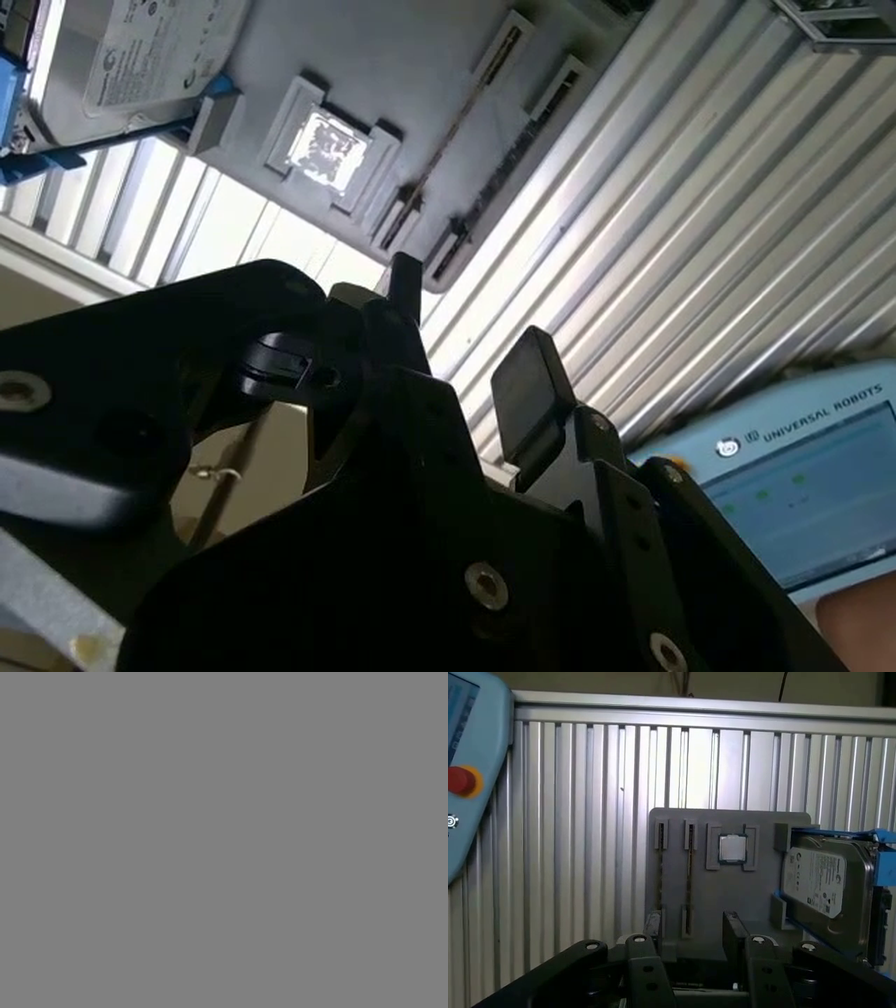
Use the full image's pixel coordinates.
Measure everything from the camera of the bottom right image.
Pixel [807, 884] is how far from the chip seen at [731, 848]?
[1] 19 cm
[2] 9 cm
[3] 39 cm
2
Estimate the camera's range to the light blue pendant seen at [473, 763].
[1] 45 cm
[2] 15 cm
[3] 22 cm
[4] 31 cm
4
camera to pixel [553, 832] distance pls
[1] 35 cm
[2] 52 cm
1
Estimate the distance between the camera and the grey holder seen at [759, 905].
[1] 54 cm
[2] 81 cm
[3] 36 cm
3
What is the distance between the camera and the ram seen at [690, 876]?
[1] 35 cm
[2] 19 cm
1
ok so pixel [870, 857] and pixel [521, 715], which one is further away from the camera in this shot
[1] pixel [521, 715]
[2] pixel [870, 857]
1
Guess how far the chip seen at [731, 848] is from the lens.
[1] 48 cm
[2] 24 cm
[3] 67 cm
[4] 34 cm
4
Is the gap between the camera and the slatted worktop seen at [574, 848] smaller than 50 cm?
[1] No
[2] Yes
2
